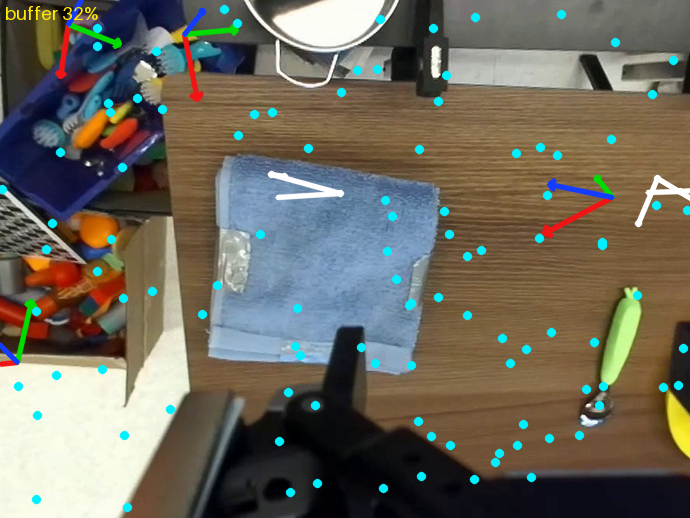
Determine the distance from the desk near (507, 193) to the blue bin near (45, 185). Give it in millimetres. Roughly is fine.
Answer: 676 mm
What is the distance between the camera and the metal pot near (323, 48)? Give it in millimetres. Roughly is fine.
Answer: 369 mm
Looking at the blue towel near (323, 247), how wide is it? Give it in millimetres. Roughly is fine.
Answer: 159 mm
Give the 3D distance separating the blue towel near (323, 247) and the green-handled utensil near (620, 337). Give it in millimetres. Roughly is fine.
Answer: 269 mm
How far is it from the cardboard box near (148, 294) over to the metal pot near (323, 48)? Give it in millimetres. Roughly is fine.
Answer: 748 mm
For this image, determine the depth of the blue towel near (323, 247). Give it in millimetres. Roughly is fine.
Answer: 419 mm
